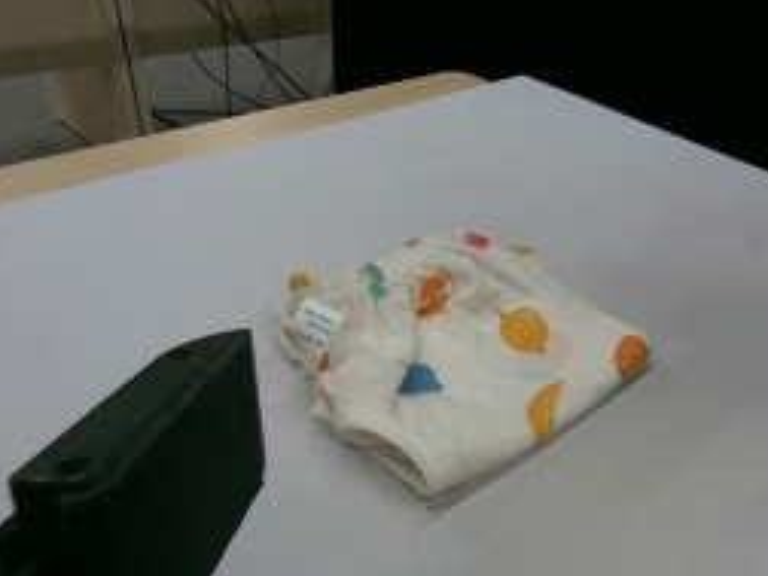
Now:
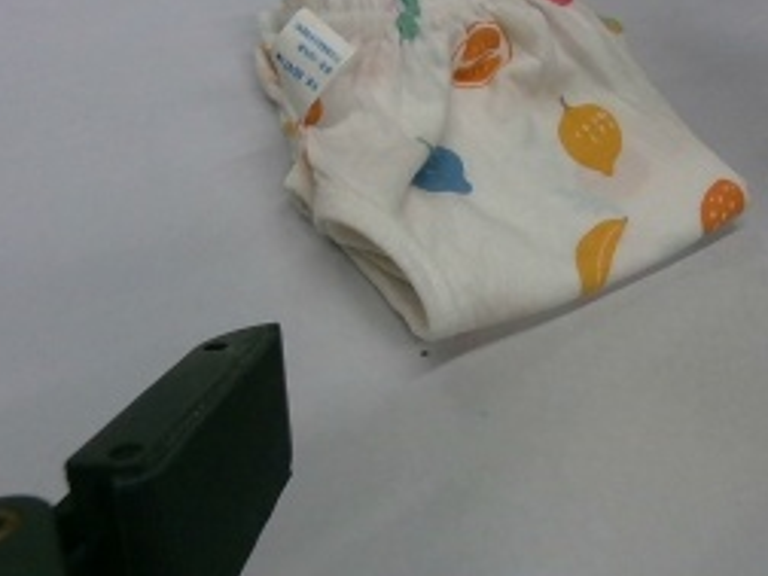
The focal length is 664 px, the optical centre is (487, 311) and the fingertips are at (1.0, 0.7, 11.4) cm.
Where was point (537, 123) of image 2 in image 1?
[483, 330]
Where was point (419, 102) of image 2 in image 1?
[395, 337]
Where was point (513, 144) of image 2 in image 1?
[468, 349]
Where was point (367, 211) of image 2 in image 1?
[370, 416]
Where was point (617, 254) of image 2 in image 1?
[558, 406]
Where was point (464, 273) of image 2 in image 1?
[445, 442]
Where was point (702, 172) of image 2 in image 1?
[611, 334]
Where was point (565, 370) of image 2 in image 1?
[536, 497]
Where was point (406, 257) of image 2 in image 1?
[402, 439]
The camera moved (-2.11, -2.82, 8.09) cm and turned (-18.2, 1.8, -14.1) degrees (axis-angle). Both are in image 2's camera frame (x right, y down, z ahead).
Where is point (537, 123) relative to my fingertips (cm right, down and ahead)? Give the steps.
Match in image 1: (483, 330)
Lens distortion: small
With the camera's turn undone = (483, 330) rotated by (18.2, -1.8, 14.1) degrees = (484, 111)
Parallax in x = 484 - 537 = -53 px
Pixels from centre = 484 - 487 = -3 px
Depth = (focal length × move right - pixels from centre × move ahead) / parallax = (664 × (-2.11) - (-3) × 8.09) / (-53) = (-1401.04 - (-24.27)) / (-53) = -1376.77 / (-53) = 26.0 cm
Right of the camera = (x - centre x) × depth / focal length = (537 - 487) × 26.0 / 664 = 2.0 cm
Down from the camera = (y - centre y) × depth / focal length = (123 - 311) × 26.0 / 664 = -7.4 cm
Offset = (right, down, depth) - fingertips = (2.0, -7.4, 26.0) - (1.0, 0.7, 11.4) = (1.0, -8.1, 14.6) cm
Would closing now pinch that exact spot? no
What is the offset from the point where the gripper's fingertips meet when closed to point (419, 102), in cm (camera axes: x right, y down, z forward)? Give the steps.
Match in image 1: (395, 337)
Lens distortion: small
With the camera's turn undone = (395, 337) rotated by (18.2, -1.8, 14.1) degrees = (392, 95)
Parallax in x = 392 - 419 = -27 px
Pixels from centre = 392 - 487 = -95 px
Depth = (focal length × move right - pixels from centre × move ahead) / parallax = (664 × (-2.11) - (-95) × 8.09) / (-27) = (-1401.04 - (-768.55)) / (-27) = -632.49 / (-27) = 23.4 cm
Right of the camera = (x - centre x) × depth / focal length = (419 - 487) × 23.4 / 664 = -2.4 cm
Down from the camera = (y - centre y) × depth / focal length = (102 - 311) × 23.4 / 664 = -7.4 cm
Offset = (right, down, depth) - fingertips = (-2.4, -7.4, 23.4) - (1.0, 0.7, 11.4) = (-3.4, -8.1, 12.0) cm
Would closing now pinch that exact spot? no
